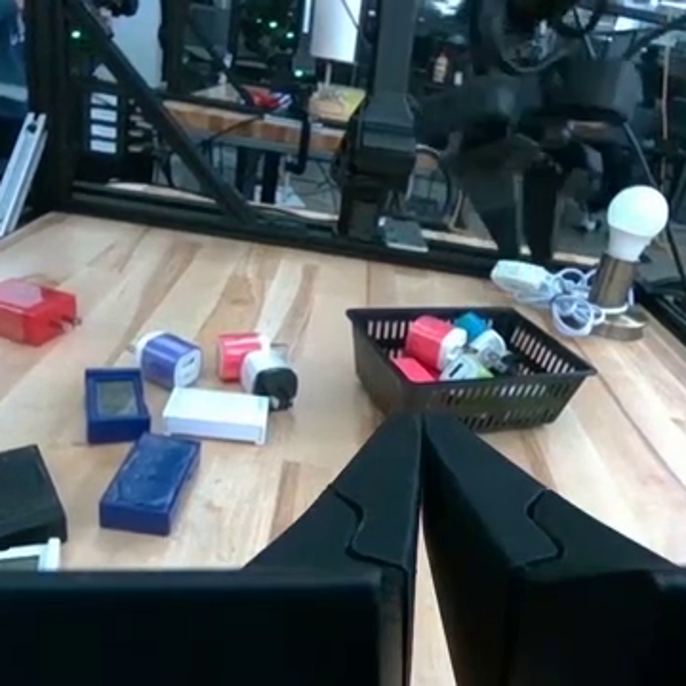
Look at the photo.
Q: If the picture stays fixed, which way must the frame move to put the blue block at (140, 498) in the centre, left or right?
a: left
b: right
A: a
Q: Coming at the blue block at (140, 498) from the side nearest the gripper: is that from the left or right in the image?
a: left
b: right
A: b
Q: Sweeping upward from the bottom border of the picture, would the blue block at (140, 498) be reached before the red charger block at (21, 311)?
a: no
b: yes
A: b
